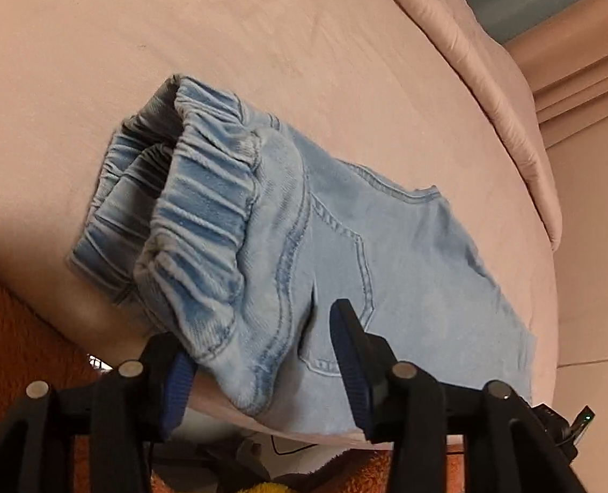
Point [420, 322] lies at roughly 0.28 metres from the camera.
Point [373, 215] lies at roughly 0.25 metres from the camera.
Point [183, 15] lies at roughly 0.19 metres from the camera.
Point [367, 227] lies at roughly 0.25 metres from the camera.
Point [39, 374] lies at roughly 0.10 metres from the camera.
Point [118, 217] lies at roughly 0.13 metres from the camera.
